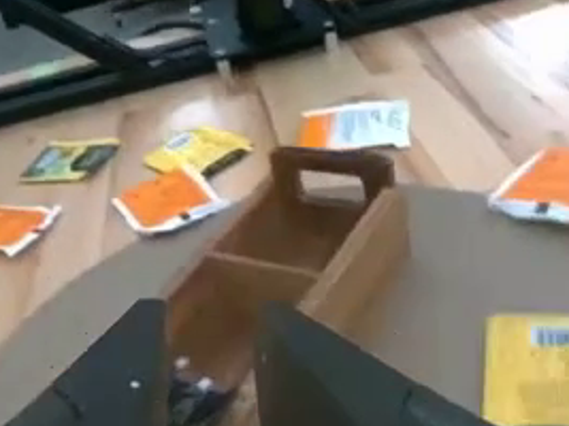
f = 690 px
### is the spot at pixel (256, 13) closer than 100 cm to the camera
Yes

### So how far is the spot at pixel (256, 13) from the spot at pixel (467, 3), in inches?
Around 8.1 in, point to point.

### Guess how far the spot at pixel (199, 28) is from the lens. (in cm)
Approximately 80.7 cm.

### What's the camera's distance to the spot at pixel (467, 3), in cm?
That's 71.8 cm.

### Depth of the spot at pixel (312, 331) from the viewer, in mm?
Roughly 94 mm.

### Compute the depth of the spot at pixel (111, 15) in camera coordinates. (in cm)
About 102.6 cm from the camera.

